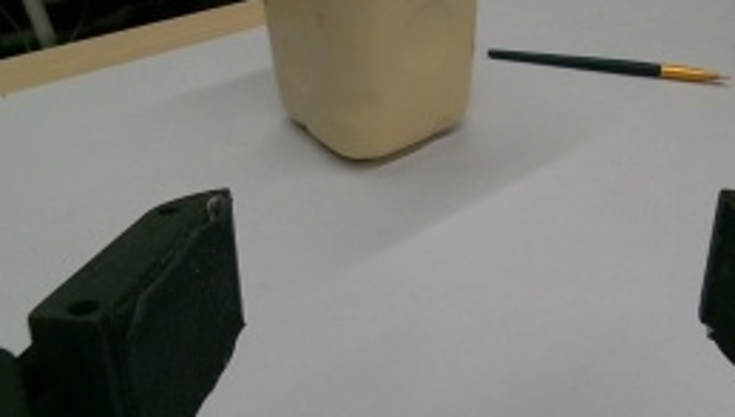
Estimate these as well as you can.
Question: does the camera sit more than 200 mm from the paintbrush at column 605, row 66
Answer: Yes.

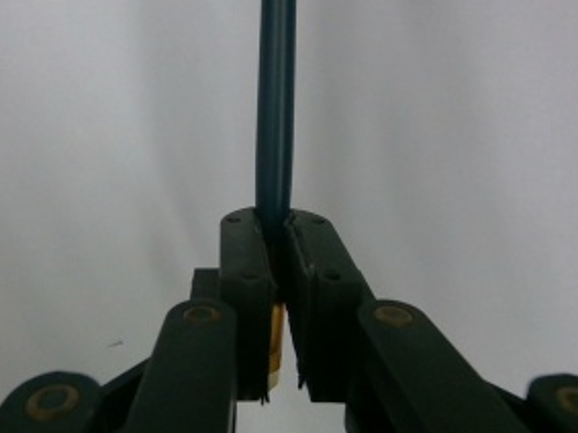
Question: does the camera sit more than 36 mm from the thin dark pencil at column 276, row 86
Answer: Yes.

